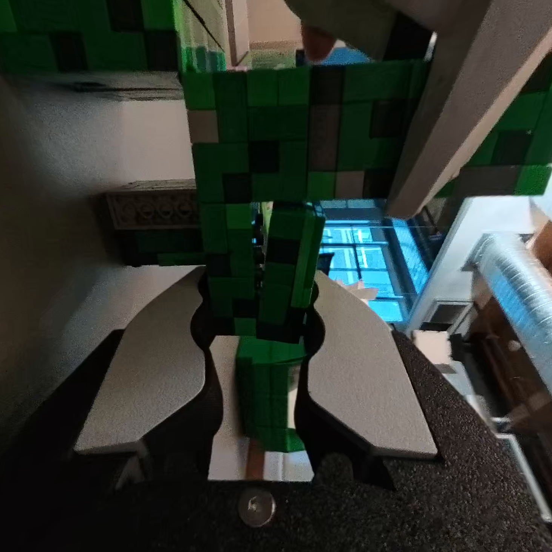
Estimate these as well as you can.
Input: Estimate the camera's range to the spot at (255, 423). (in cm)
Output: 46.4 cm.
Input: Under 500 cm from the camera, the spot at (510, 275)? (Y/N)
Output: Y.
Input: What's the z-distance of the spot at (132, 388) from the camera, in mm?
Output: 70 mm.
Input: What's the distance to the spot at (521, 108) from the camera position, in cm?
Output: 8.0 cm.
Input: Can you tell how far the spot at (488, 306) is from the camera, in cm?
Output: 380.7 cm.
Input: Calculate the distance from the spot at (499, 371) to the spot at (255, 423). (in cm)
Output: 444.2 cm.
